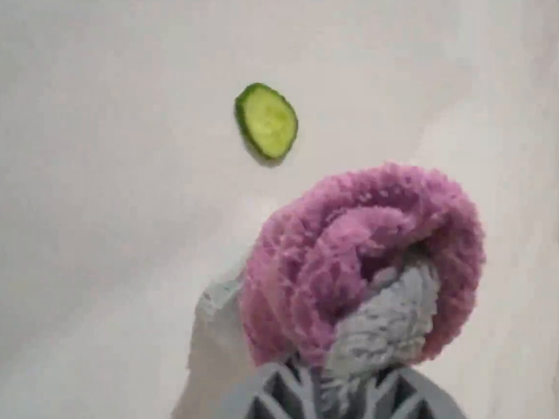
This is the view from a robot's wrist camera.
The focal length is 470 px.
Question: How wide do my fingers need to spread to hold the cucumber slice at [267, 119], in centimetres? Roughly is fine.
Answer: Around 3 cm, I'd say.

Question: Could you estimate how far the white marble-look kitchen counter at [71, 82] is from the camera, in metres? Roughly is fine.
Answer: Maybe 0.13 m.

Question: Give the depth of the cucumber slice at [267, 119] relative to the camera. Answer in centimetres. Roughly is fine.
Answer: Approximately 19 cm.

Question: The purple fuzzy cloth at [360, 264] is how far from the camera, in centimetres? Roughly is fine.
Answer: The depth is 10 cm.

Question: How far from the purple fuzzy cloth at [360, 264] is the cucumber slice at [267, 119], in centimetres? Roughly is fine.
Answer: They're about 11 cm apart.

